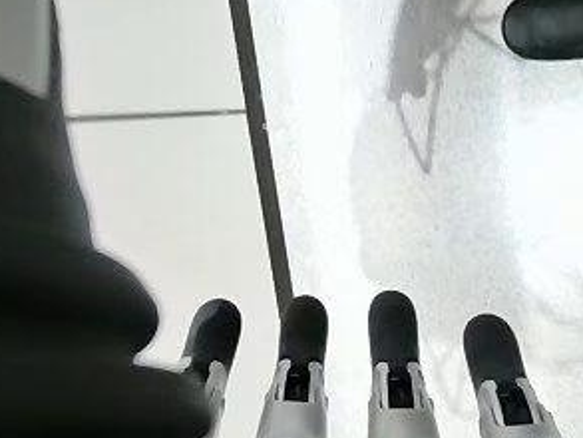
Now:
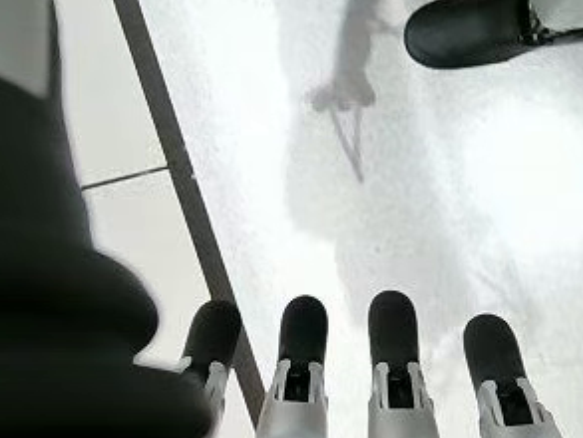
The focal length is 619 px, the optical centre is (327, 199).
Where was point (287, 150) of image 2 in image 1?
[360, 112]
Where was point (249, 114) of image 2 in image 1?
[328, 71]
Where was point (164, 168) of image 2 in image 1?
[242, 111]
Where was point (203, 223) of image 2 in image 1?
[269, 174]
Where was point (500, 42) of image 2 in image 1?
out of view
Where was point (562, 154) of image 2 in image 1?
out of view
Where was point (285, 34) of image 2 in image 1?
out of view
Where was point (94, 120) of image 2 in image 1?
[185, 47]
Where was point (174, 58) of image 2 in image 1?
[262, 4]
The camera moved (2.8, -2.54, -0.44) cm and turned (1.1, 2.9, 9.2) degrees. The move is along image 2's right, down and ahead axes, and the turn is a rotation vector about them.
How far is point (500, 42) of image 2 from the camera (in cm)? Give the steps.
Match in image 1: out of view, so can't triangulate
Estimated depth ≈ 50.9 cm
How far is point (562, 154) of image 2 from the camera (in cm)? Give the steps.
Match in image 1: out of view, so can't triangulate
Estimated depth ≈ 56.1 cm
